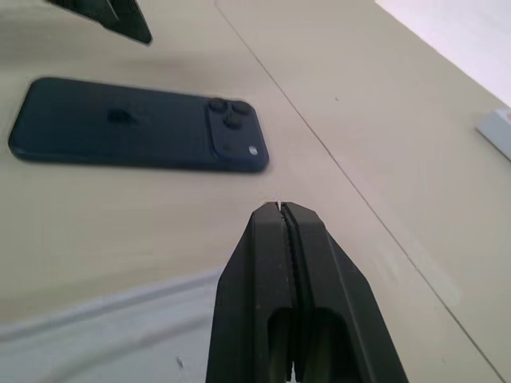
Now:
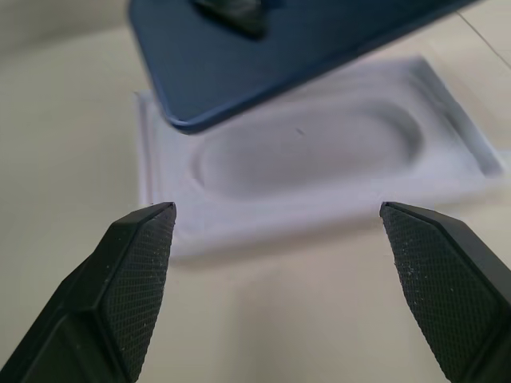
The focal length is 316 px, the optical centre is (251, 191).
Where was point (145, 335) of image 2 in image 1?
on the gripper
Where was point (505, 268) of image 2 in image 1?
on the gripper
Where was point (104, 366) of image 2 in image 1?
on the gripper
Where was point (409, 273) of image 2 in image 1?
on the gripper
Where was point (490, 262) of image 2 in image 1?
on the gripper
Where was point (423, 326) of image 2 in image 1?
on the gripper
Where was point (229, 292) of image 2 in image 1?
out of view
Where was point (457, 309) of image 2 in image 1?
on the gripper
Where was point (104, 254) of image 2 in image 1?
on the gripper
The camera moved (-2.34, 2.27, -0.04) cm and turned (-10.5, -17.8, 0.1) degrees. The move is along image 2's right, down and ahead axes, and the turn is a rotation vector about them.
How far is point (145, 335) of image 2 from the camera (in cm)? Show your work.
Match in image 1: it moves with the camera, so can't triangulate
Depth: about 7.3 cm
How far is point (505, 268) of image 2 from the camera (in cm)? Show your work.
Match in image 1: it moves with the camera, so can't triangulate
Depth: about 6.1 cm
